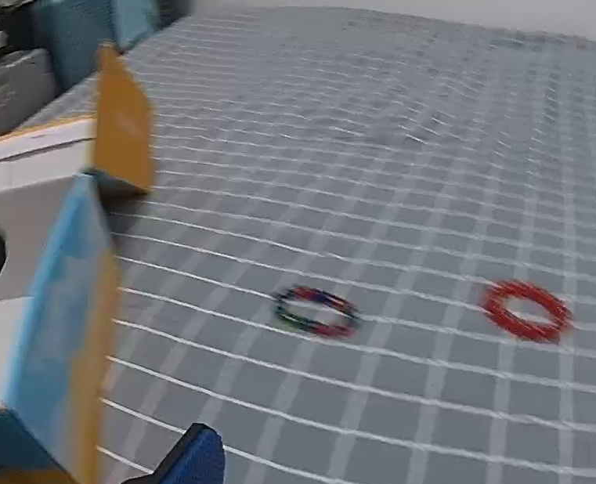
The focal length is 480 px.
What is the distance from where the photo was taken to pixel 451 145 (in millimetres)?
664

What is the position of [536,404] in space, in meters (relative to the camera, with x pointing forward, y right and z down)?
(0.297, 0.166, 0.115)

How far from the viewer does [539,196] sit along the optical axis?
544 millimetres

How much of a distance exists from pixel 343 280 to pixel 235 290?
3.85 inches

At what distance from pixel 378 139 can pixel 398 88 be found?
225 mm

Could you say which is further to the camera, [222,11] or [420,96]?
[222,11]

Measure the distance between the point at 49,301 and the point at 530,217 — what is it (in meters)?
0.484

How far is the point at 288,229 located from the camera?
508 millimetres

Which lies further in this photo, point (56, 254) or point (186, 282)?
point (186, 282)

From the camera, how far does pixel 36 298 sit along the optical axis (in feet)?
0.876

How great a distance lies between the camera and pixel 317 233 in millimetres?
497

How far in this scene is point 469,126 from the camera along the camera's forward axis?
2.357 ft

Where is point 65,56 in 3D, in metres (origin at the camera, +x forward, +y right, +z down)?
(1.047, -0.604, -0.461)

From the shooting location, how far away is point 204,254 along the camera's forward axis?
47.9 centimetres

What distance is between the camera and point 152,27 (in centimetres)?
127.5

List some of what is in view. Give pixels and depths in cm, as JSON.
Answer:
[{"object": "bed", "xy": [411, 179], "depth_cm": 58.6}]

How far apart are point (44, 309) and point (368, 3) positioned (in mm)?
1151

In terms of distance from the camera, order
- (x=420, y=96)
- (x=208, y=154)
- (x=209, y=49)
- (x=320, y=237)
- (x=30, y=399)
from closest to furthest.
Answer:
(x=30, y=399)
(x=320, y=237)
(x=208, y=154)
(x=420, y=96)
(x=209, y=49)
